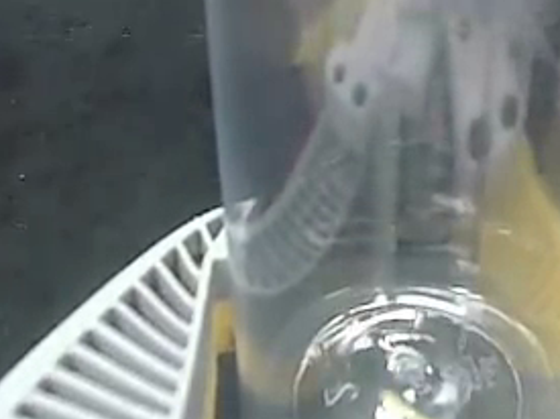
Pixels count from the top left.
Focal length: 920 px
Q1. Looking at this photo, what's the depth of the spot at (x=165, y=23)? Tell me briefly.
A1. Somewhere near 31.0 cm.

Q2. How far is the spot at (x=29, y=147) from me, looking through this camera? Answer in a sentence.
A2. The camera is 27.4 cm from the spot at (x=29, y=147).

Q3. Work out how far the spot at (x=149, y=33) is from the camera's viewpoint. Tell me briefly.
A3. Roughly 30.6 cm from the viewpoint.

Q4. How far off is the spot at (x=7, y=57) from whoever took this picture? Tell me briefly.
A4. Approximately 29.9 cm.

